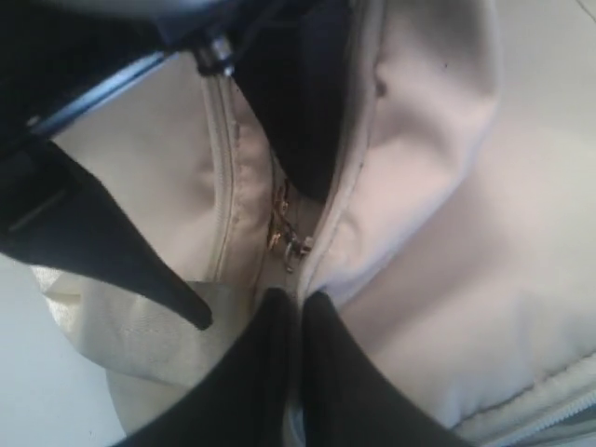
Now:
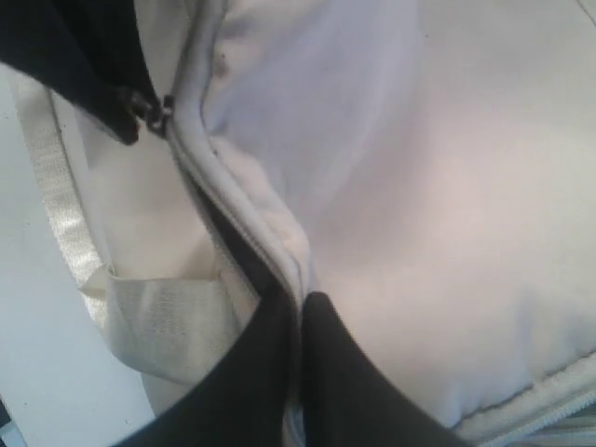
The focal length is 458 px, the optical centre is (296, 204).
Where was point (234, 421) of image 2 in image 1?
on the gripper
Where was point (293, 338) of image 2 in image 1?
on the gripper
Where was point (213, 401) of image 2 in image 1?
on the gripper
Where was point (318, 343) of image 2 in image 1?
on the gripper
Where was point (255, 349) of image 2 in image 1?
on the gripper
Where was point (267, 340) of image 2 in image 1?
on the gripper
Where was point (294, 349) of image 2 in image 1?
on the gripper
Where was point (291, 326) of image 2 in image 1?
on the gripper
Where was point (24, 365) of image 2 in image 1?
out of view
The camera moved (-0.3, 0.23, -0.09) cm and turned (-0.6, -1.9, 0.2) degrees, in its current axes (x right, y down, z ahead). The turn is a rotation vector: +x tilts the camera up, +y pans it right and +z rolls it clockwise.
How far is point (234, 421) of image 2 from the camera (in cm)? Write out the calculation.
Same point in image 1: it moves with the camera, so can't triangulate
Depth by eye ≈ 6.5 cm
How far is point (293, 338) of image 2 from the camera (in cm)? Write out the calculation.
Same point in image 1: it moves with the camera, so can't triangulate
Depth by eye ≈ 10.5 cm
